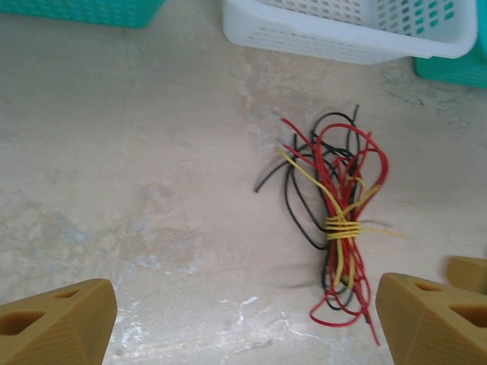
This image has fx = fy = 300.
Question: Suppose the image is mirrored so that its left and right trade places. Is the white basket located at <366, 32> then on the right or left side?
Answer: Left

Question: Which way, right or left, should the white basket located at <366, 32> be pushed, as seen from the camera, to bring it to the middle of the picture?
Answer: Left

